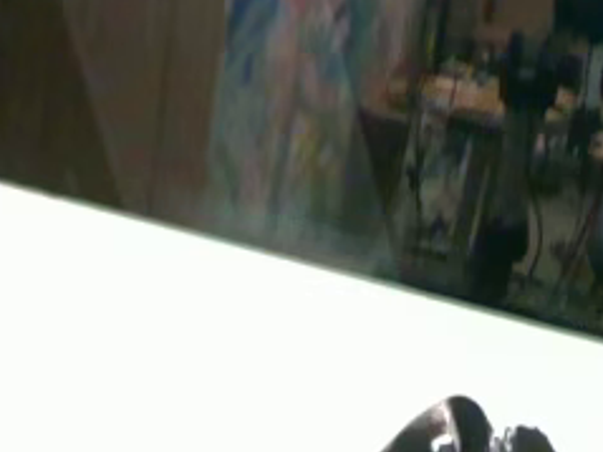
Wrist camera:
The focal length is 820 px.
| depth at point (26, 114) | 0.687 m |
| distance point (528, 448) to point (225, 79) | 0.560 m |
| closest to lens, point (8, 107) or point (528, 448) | point (528, 448) |
